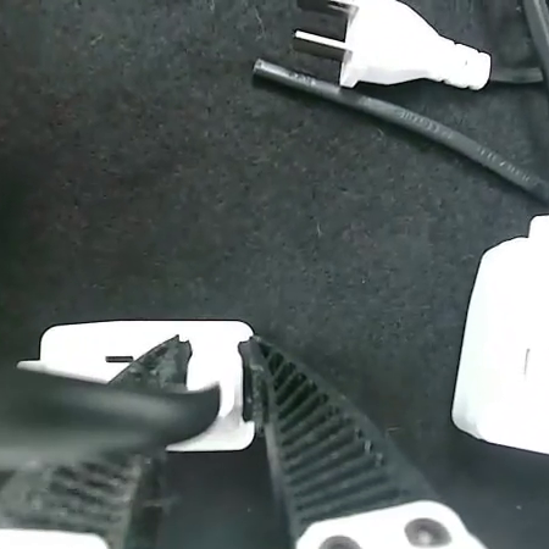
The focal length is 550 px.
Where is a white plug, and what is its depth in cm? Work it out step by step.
Location: (391, 48)
Edge pixels: (299, 42), (465, 45)
Span in pixels = sqrt((465 - 299)^2 + (45 - 42)^2) = 166 px
True span: about 4.2 cm
Distance = focal length * true span / span in pixels = 550 * 4.2 / 166 = 13.9 cm
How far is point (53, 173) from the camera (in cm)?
14.4
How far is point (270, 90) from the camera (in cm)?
14.6
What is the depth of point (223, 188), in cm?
14.6
